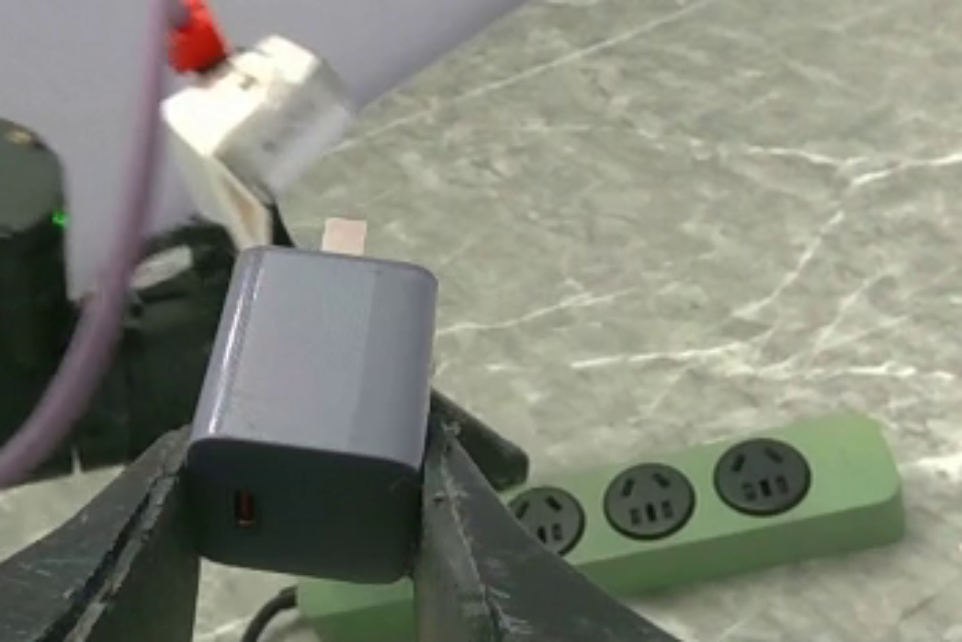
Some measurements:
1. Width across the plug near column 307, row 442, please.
The plug near column 307, row 442 is roughly 3 centimetres across.
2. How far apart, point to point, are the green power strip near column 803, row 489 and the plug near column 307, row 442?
Taking depth into account, the green power strip near column 803, row 489 and the plug near column 307, row 442 are 35 centimetres apart.
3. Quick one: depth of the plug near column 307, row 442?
Seen from the camera, the plug near column 307, row 442 lies at a depth of 13 centimetres.
